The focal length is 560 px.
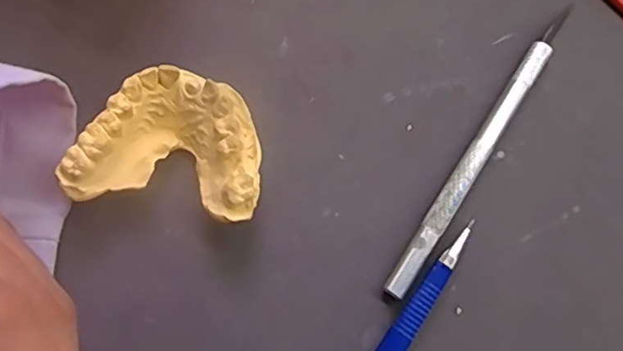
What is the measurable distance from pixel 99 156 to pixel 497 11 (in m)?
0.17

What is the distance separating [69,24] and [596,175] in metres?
0.22

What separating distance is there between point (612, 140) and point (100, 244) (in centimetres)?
20.4

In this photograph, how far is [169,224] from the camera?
0.707ft

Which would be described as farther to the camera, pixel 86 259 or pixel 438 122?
pixel 438 122

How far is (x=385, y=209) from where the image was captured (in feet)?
0.74

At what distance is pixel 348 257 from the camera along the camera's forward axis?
223 millimetres

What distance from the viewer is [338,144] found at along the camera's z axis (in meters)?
0.23

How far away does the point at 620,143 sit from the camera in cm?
23.9

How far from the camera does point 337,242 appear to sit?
8.80 inches

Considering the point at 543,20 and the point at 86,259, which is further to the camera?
the point at 543,20

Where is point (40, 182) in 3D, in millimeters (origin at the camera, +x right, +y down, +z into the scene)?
(-106, 3, 210)

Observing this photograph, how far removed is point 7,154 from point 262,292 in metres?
0.11

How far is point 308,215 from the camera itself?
0.22m

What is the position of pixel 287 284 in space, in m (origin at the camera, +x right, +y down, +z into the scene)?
(-0.010, 0.041, 0.219)

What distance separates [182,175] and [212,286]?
0.143ft

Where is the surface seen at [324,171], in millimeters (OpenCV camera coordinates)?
(4, -2, 226)

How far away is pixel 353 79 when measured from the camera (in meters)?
0.23

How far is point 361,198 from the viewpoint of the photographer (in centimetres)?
22.6

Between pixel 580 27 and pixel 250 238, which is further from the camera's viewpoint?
pixel 580 27

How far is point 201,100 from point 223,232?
51 mm
